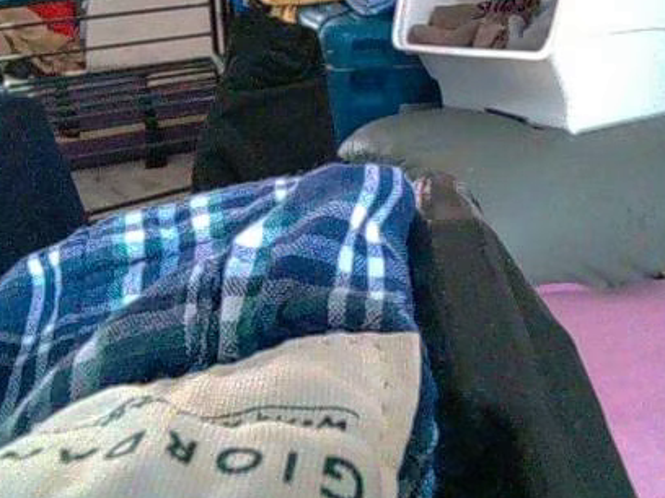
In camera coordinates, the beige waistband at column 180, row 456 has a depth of 2.7 inches.
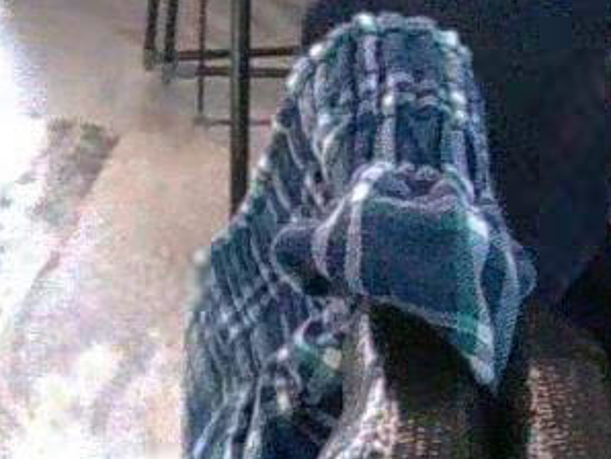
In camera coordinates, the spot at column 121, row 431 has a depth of 35.5 inches.
